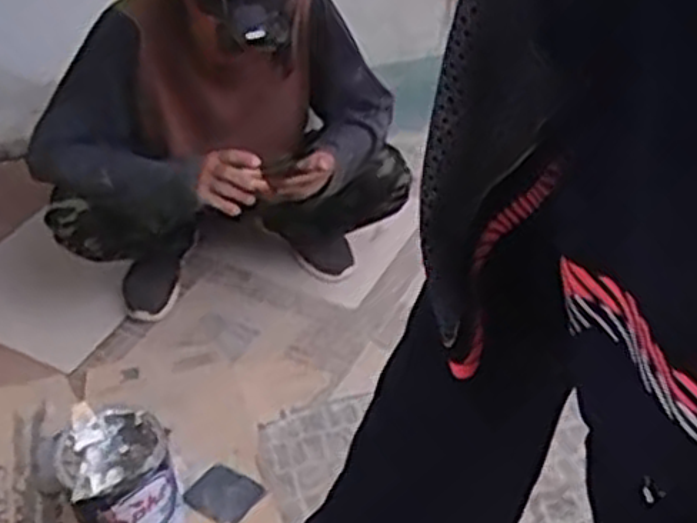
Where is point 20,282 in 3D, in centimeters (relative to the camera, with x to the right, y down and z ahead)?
(-65.6, 4.1, 187.7)

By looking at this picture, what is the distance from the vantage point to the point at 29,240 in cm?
194.2

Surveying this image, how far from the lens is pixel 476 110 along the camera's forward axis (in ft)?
1.19

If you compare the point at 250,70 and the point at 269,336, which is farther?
the point at 269,336

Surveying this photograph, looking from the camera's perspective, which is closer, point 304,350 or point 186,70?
point 186,70

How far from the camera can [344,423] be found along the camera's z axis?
1.67m

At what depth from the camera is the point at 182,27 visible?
154.9cm

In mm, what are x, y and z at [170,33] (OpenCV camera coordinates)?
(-292, -374, 1539)

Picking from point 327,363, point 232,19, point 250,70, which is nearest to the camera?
point 232,19

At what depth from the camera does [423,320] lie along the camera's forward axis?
502 mm

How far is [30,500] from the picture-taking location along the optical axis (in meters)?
1.54

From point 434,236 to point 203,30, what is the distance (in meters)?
1.08

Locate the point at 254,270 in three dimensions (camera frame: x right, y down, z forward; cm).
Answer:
(-19.3, 1.9, 194.1)

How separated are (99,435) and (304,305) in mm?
595

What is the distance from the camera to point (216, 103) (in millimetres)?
1581

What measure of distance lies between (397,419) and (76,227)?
1149mm

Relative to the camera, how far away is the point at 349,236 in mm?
1952

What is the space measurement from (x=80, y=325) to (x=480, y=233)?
60.40 inches

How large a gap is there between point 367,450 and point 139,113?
1.15m

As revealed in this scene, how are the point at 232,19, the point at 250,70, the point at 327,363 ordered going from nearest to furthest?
the point at 232,19
the point at 250,70
the point at 327,363

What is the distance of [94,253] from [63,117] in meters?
0.25

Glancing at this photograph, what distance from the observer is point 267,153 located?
171.1 cm

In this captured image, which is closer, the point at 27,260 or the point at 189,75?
the point at 189,75
